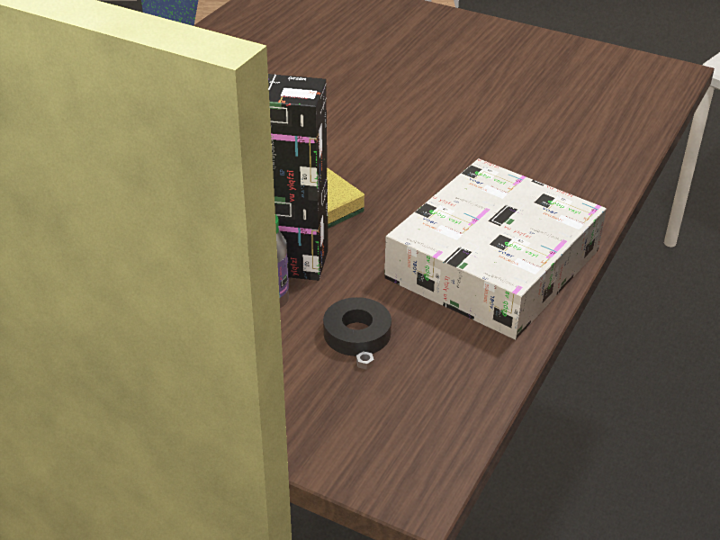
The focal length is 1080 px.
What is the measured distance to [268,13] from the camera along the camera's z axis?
1712 millimetres

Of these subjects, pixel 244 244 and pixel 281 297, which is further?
pixel 281 297

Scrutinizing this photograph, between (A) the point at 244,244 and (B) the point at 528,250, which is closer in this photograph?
(A) the point at 244,244

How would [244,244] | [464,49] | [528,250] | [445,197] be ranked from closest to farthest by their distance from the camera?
[244,244]
[528,250]
[445,197]
[464,49]

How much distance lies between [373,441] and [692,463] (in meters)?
1.193

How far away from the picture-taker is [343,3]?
174.2 centimetres

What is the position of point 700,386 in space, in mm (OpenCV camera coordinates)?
(689, 236, 2176)

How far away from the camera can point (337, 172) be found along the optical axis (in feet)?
4.471

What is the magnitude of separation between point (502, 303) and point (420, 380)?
118 mm

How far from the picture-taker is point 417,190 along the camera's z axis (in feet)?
4.374

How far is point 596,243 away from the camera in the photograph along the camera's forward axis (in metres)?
1.224

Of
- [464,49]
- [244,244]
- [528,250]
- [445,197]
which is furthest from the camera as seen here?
[464,49]

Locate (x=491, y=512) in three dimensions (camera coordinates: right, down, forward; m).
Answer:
(0.236, 0.434, 1.926)

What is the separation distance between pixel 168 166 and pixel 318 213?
0.735 metres

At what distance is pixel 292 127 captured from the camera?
107.3 cm

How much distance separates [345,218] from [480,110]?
12.50 inches

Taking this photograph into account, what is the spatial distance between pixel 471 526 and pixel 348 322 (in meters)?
0.886

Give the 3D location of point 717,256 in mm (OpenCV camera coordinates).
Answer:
(834, -30, 2505)

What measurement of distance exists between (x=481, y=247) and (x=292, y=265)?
209 millimetres

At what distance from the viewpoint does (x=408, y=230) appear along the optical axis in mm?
1168

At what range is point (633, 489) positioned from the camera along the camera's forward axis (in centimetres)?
197.0

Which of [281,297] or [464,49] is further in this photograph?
[464,49]

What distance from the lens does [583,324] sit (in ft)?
7.607
